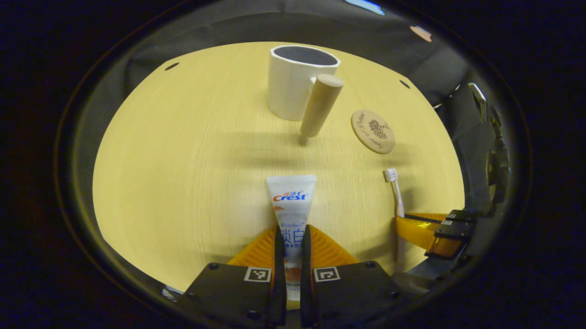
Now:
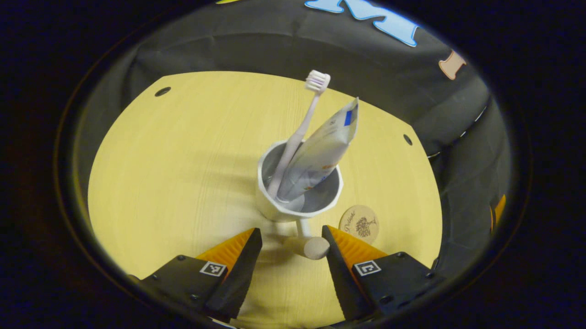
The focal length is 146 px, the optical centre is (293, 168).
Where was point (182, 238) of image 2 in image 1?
[193, 145]
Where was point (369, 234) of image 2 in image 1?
[385, 137]
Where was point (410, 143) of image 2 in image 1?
[408, 87]
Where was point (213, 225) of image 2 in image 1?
[228, 125]
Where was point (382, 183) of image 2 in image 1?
[386, 105]
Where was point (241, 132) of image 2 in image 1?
[251, 69]
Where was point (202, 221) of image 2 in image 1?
[217, 124]
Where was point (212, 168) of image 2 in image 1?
[229, 90]
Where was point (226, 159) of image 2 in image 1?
[241, 83]
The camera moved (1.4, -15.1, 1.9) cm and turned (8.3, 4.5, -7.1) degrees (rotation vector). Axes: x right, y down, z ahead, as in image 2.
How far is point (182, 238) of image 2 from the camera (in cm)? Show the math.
Match in image 1: (193, 145)
Lens distortion: too large to triangulate
Depth ~ 14.7 cm
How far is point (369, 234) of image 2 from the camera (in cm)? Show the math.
Match in image 1: (385, 137)
Lens distortion: too large to triangulate
Depth ~ 23.5 cm
